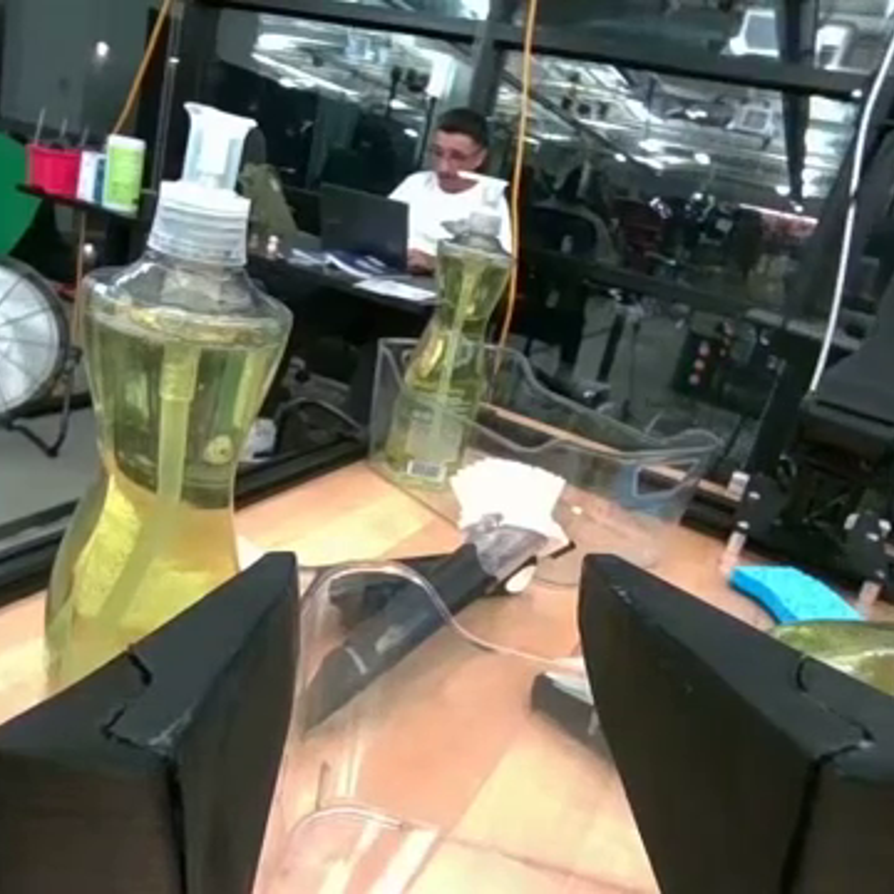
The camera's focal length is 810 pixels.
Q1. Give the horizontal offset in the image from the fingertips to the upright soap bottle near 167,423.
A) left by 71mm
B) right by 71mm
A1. A) left by 71mm

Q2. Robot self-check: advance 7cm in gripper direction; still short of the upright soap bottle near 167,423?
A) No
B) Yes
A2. B) Yes

